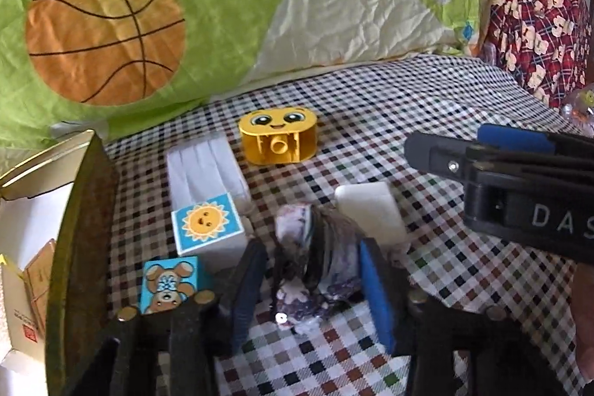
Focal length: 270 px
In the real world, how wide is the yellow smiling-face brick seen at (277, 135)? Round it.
about 0.06 m

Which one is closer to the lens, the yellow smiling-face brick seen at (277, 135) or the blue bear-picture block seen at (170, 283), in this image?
the blue bear-picture block

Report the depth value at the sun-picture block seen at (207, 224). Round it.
about 0.13 m

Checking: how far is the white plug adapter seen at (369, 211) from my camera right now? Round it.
about 0.15 m

